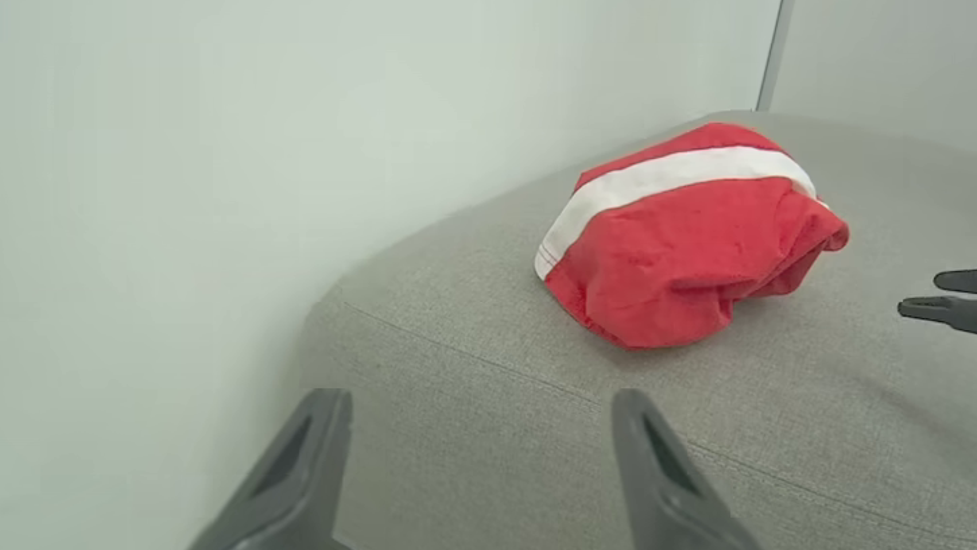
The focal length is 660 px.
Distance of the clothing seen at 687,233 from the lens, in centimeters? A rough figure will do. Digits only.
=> 40
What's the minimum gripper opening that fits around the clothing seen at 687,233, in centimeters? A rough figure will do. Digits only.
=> 18
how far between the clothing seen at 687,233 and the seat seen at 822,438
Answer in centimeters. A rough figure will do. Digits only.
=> 14
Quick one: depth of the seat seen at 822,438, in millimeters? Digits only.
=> 369
